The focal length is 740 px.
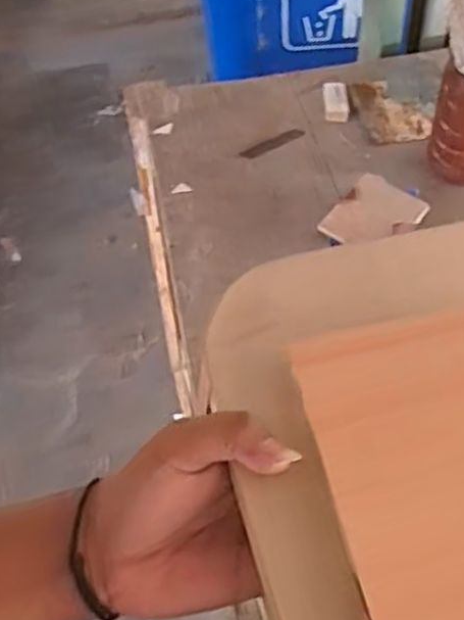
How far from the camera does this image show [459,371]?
15.57 inches

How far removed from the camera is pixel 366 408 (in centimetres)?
37.7

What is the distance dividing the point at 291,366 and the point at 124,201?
157.3cm

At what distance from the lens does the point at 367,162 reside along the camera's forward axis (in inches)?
34.33

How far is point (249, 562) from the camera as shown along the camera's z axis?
1.235 ft

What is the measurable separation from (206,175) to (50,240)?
1.118 m

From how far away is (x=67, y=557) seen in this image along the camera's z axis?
0.380 m

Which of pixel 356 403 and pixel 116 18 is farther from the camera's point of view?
pixel 116 18

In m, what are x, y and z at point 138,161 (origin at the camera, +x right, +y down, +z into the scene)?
(-0.123, -0.195, 0.982)

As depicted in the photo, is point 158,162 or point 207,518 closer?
point 207,518

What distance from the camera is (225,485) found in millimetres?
381

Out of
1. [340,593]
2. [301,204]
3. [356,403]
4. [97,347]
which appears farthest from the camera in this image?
[97,347]

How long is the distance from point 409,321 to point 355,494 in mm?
108

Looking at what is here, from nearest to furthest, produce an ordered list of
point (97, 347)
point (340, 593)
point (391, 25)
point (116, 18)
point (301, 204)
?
point (340, 593), point (301, 204), point (391, 25), point (97, 347), point (116, 18)

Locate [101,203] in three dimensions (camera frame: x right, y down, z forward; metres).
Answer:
(-0.327, -0.272, 1.918)

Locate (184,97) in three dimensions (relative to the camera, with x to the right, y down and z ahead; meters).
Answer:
(-0.063, -0.270, 0.933)

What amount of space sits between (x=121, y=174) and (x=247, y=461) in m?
1.696

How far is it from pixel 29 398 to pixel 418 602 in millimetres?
1455

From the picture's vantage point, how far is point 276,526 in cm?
36.2

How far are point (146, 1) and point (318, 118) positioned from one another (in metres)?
1.977

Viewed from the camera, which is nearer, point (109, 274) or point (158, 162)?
point (158, 162)

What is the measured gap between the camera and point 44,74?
2398 mm

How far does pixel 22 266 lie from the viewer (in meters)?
1.860
